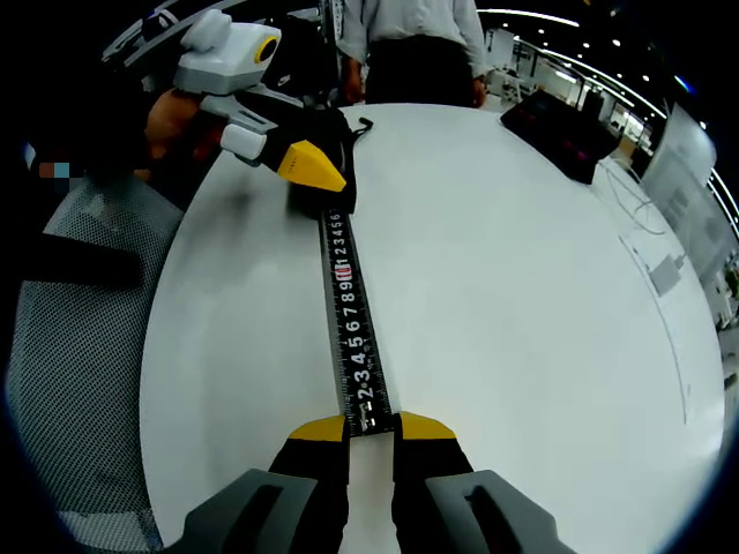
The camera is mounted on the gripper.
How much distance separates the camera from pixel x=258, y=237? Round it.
21 cm, roughly.
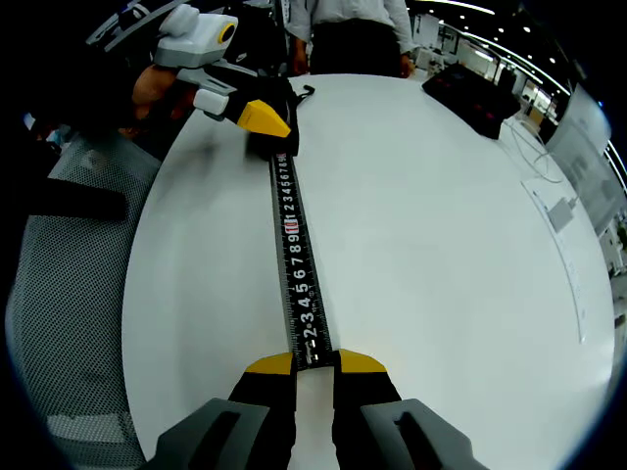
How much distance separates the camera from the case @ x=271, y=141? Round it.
21 cm, roughly.
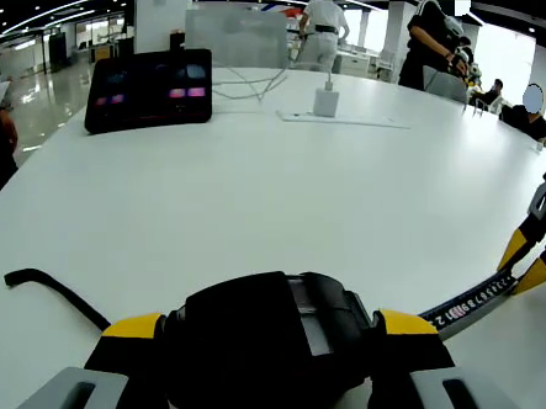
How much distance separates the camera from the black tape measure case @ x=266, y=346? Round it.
7 cm, roughly.
